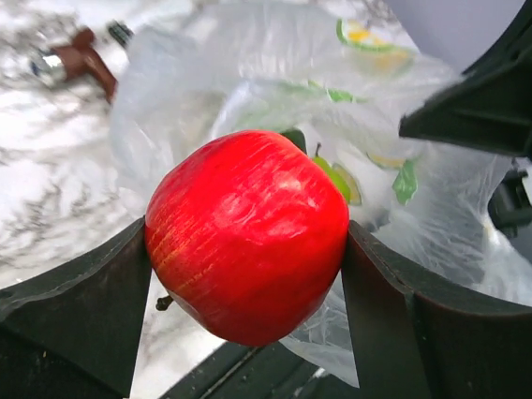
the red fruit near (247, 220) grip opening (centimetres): 7
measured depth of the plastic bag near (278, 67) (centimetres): 27
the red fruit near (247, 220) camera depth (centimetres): 12
